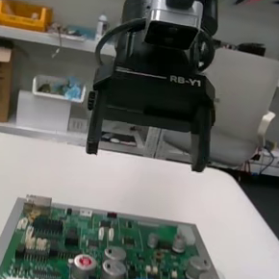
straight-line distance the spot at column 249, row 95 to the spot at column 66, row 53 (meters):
1.39
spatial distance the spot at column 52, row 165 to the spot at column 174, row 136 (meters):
1.62
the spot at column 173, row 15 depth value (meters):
0.30
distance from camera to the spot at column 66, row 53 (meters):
2.95
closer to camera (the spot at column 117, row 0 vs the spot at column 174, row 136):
spot at column 174, row 136
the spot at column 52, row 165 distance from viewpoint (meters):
0.86
